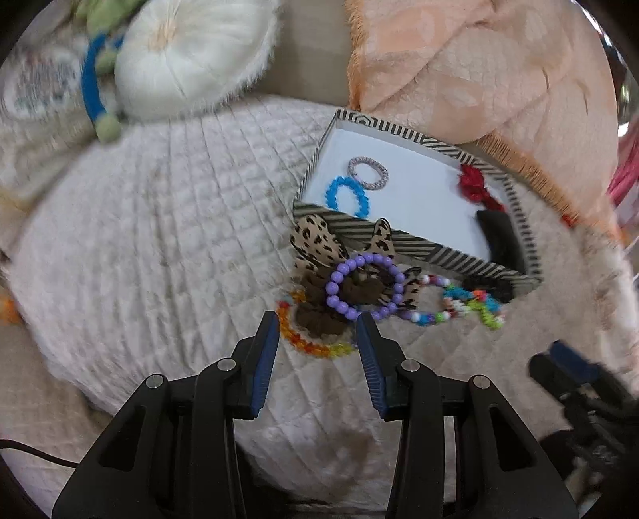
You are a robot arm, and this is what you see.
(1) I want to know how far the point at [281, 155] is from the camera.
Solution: 0.318 metres
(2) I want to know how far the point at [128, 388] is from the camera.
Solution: 0.162 metres
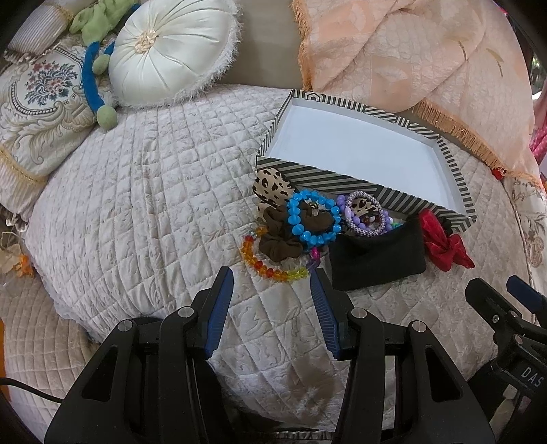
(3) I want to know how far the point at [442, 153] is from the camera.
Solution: 0.295 metres
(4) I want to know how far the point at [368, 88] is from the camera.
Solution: 0.372 metres
